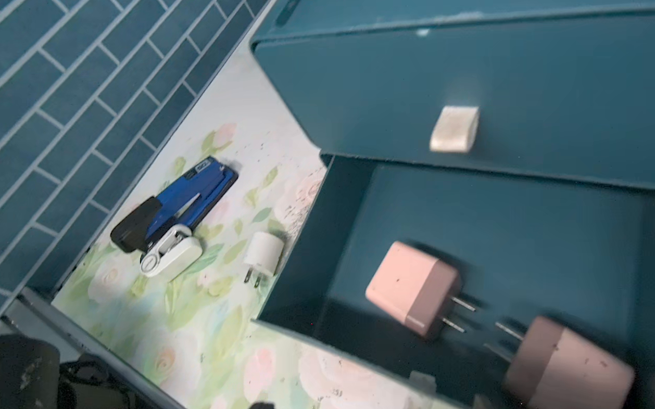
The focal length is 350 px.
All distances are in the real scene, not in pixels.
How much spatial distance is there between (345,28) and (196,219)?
38.1 centimetres

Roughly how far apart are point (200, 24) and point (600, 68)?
719mm

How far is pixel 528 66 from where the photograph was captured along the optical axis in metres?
0.114

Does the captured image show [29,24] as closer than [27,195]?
Yes

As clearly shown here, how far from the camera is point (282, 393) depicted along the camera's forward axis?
31.3 centimetres

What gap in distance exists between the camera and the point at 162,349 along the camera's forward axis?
39.4 cm

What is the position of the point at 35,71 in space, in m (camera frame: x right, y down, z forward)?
(-0.394, -0.169, 0.525)

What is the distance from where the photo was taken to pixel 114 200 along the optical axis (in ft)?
2.070

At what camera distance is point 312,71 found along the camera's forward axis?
0.162m

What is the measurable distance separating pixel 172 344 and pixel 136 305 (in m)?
0.085

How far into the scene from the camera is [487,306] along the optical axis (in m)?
0.204

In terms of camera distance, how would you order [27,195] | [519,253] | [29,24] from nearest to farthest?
[519,253]
[29,24]
[27,195]

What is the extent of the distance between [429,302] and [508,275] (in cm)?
5.6

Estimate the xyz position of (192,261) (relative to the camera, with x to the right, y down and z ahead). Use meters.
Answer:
(-0.158, 0.064, 0.438)

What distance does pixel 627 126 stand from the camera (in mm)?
114

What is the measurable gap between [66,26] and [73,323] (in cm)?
38.4

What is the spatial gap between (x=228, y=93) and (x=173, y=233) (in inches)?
10.33

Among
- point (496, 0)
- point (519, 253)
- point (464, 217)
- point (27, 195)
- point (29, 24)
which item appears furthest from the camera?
point (27, 195)

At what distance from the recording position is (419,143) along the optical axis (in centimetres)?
17.1

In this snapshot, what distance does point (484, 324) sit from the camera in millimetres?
200

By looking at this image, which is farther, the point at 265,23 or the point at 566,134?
the point at 265,23

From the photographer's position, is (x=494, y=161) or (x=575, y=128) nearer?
(x=575, y=128)

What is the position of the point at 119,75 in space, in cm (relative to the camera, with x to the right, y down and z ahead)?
(-32.8, -19.1, 60.2)
